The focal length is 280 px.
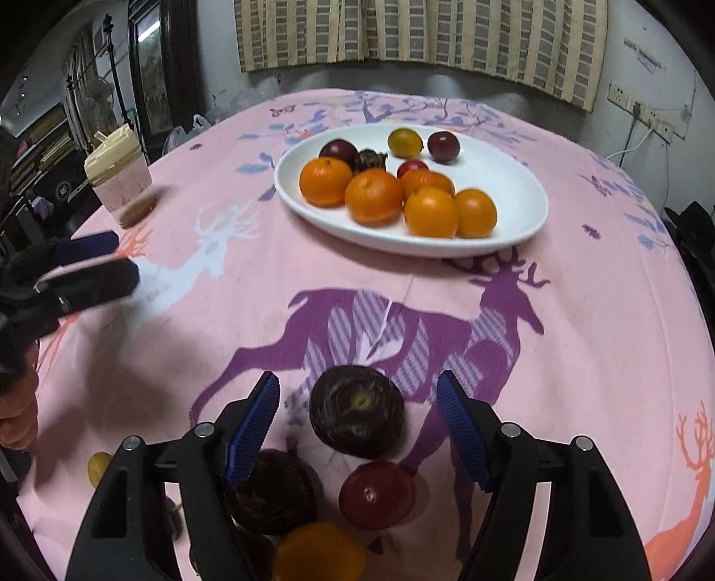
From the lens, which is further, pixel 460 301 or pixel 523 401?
pixel 460 301

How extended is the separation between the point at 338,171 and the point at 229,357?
15.8 cm

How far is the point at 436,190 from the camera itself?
0.167 metres

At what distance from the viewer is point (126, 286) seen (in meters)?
0.090

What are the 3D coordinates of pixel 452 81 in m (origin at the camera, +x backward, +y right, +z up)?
(-0.707, 0.335, 0.808)

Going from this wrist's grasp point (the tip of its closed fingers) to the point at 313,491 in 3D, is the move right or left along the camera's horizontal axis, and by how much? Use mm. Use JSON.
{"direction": "left", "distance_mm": 21}

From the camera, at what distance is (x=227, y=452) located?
66 mm

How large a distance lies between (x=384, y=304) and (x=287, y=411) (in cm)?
8.4

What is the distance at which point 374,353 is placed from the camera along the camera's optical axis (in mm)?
149

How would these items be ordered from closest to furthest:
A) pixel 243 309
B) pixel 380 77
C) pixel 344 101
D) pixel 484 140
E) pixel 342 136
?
1. pixel 243 309
2. pixel 342 136
3. pixel 484 140
4. pixel 344 101
5. pixel 380 77

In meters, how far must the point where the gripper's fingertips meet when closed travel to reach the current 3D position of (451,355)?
0.053

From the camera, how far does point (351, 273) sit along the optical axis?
18.1cm

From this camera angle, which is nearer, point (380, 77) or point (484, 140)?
point (484, 140)

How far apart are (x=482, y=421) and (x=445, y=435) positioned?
0.160 ft

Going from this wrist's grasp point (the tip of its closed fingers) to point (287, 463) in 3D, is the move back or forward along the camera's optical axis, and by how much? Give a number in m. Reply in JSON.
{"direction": "back", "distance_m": 0.026}

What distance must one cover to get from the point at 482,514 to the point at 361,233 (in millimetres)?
166

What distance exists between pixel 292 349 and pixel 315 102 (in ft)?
1.851

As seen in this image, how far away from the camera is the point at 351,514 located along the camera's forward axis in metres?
0.087

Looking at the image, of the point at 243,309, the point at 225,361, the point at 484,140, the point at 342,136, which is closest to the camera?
the point at 225,361

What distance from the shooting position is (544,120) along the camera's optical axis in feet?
2.157

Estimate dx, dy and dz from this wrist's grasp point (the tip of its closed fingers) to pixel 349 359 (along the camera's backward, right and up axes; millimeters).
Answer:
(-20, -6, 7)

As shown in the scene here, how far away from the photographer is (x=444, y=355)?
0.479 feet

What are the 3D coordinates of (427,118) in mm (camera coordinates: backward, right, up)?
(-386, 118, 322)

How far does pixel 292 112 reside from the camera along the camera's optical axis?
1.440 feet

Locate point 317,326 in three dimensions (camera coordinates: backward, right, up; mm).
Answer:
(-161, -25, -13)

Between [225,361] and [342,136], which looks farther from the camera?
[342,136]

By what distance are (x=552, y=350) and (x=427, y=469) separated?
0.106 m
